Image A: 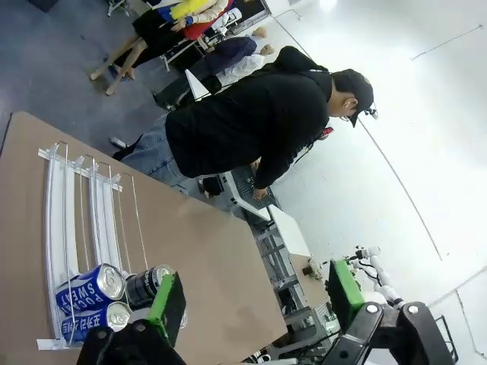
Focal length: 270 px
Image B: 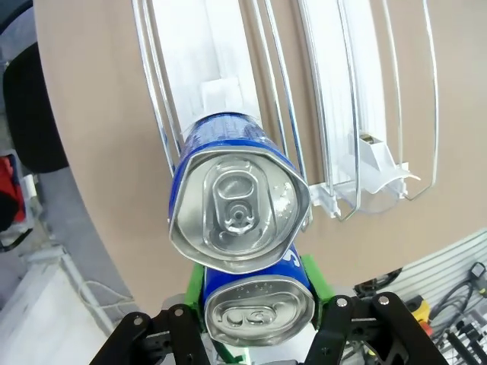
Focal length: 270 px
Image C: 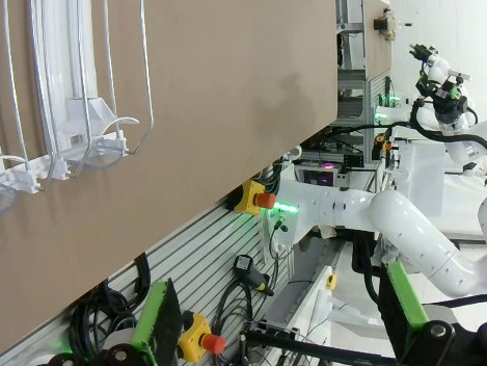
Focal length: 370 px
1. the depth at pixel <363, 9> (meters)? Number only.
2.3
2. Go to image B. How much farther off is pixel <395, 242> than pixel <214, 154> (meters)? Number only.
0.2
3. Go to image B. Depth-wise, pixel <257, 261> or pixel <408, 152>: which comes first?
pixel <257, 261>
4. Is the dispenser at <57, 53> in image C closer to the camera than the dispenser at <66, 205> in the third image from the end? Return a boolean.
True
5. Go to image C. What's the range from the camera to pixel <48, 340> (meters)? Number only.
0.5
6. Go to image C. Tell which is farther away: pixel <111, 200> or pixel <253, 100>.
pixel <253, 100>
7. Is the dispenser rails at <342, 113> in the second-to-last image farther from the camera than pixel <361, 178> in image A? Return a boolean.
False
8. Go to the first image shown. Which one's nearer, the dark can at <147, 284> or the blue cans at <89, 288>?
blue cans
